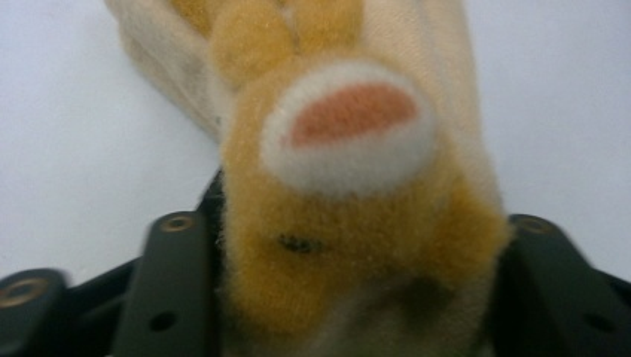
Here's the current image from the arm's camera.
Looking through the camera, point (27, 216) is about 10.9 cm away.
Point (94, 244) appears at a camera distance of 10.7 cm.
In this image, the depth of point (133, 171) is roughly 11.2 cm.
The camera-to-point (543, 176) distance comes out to 11.4 cm.
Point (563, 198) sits 11.3 cm from the camera.
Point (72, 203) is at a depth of 11.0 cm.
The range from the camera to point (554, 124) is 11.8 cm.
